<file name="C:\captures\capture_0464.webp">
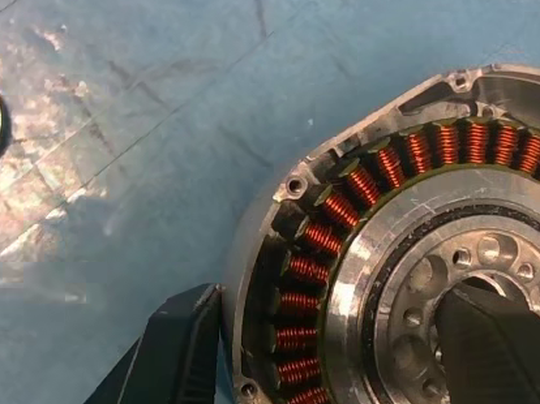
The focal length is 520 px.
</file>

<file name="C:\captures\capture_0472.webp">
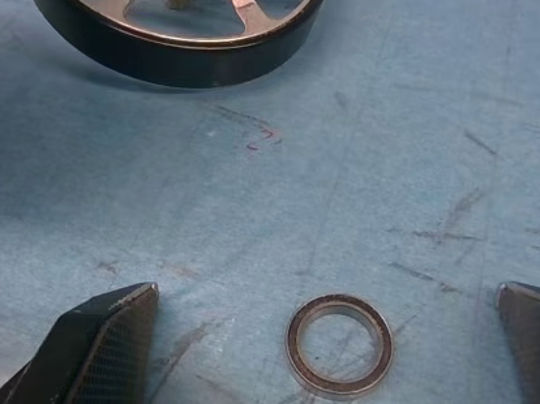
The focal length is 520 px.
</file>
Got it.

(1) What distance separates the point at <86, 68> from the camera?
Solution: 0.147 metres
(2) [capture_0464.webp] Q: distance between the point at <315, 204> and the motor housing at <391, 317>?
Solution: 0.026 metres
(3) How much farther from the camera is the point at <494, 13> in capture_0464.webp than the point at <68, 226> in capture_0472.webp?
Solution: 0.021 metres
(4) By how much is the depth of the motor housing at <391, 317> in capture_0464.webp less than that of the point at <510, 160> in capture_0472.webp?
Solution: 0.035 metres
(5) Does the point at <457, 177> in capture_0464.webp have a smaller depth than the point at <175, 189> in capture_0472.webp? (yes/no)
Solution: Yes
